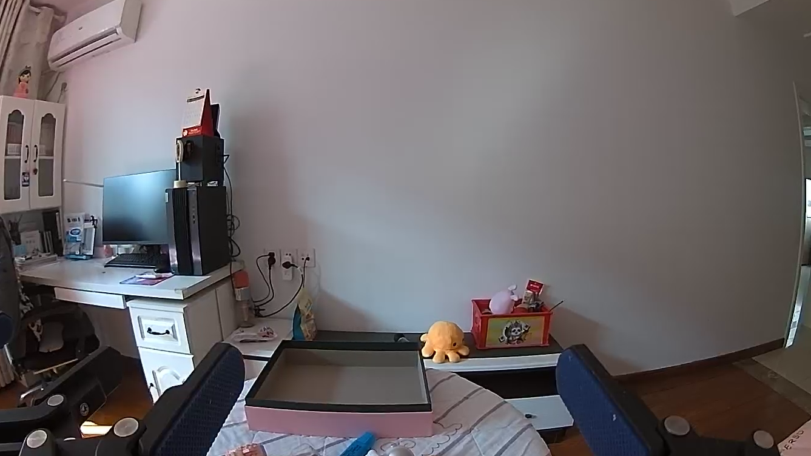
- From this photo, how wide is the orange plush?
a) 101mm
b) 254mm
c) 160mm
- c) 160mm
- Which has the lower depth value, the orange plush or the shallow pink box?
a) the orange plush
b) the shallow pink box
- b) the shallow pink box
